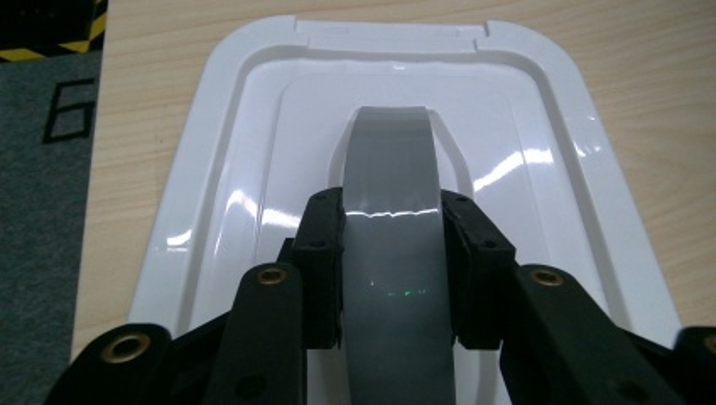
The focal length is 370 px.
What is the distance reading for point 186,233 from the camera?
0.13m

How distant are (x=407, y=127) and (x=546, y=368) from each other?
72 mm

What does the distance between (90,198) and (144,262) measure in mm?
46

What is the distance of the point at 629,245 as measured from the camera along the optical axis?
0.417 ft

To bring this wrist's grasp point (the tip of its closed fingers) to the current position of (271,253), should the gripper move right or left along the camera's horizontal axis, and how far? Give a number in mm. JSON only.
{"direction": "left", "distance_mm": 41}

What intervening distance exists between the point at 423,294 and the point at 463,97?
0.359ft

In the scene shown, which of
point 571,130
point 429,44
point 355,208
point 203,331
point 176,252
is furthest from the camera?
point 429,44

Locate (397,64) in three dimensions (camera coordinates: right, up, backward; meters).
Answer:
(0.019, 0.065, -0.172)

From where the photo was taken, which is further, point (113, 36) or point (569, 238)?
point (113, 36)

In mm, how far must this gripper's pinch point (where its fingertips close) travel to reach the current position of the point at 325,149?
54

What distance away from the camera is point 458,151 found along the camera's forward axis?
0.486ft

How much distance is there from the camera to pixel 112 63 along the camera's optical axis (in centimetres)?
17.7

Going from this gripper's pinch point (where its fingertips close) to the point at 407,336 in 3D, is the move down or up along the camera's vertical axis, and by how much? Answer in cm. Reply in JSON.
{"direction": "down", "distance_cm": 2.2}

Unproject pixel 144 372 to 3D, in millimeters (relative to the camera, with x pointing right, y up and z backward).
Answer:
(-31, -24, -52)

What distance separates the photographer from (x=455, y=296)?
83mm

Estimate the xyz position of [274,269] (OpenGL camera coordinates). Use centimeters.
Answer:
(-1.7, -1.3, -7.3)

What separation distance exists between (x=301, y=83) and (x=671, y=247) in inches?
6.44

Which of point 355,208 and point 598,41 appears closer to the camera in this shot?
point 355,208

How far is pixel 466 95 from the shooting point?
0.16 m

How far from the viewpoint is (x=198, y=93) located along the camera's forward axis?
0.16 metres

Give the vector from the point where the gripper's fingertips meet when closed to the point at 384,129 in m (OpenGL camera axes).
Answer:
(-0.002, 0.029, 0.007)

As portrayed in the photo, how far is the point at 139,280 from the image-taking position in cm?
11.9

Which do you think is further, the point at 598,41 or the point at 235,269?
the point at 598,41

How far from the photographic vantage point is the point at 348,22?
0.591 feet

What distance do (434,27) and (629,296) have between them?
14.1cm

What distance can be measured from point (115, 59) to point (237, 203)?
0.11 metres

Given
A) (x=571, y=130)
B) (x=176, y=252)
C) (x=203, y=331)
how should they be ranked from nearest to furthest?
(x=203, y=331), (x=176, y=252), (x=571, y=130)
